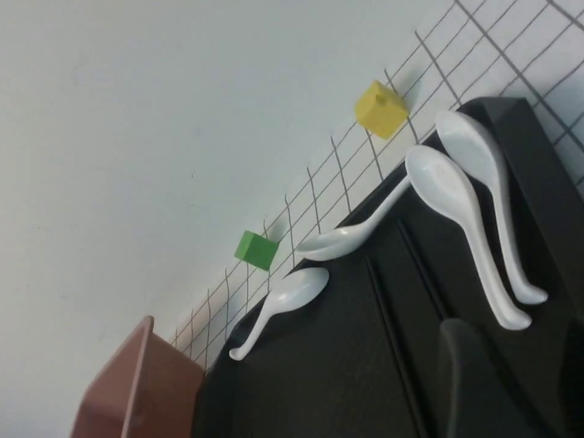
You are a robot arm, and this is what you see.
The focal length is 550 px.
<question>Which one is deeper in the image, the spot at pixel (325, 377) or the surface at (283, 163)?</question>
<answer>the surface at (283, 163)</answer>
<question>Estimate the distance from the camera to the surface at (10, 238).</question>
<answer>approx. 0.692 m</answer>
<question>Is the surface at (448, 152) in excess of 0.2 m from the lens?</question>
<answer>yes</answer>
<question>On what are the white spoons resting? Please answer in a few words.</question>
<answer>On a black surface</answer>
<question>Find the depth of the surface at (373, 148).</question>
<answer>approx. 0.536 m</answer>
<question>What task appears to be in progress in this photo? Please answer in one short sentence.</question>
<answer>A robot or hand-held gripper appears to be handling or sorting white spoons.</answer>
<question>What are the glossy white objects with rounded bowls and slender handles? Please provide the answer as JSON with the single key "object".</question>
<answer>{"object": "spoons"}</answer>
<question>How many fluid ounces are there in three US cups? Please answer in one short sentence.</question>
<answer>There are 24 US fluid ounces in three US cups.</answer>
